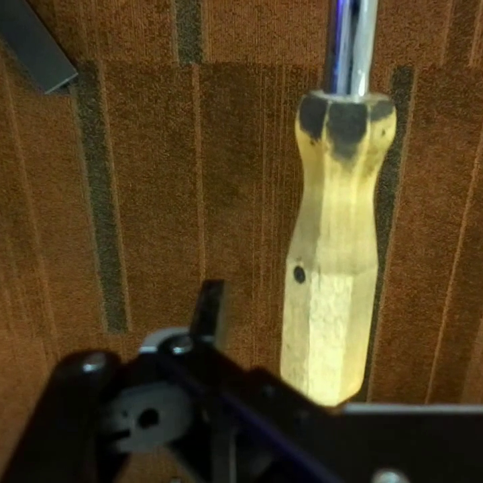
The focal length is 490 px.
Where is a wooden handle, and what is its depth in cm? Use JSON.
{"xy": [345, 126], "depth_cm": 14.7}
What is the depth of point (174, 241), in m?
1.092
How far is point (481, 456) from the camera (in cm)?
8.4
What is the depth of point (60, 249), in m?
1.068
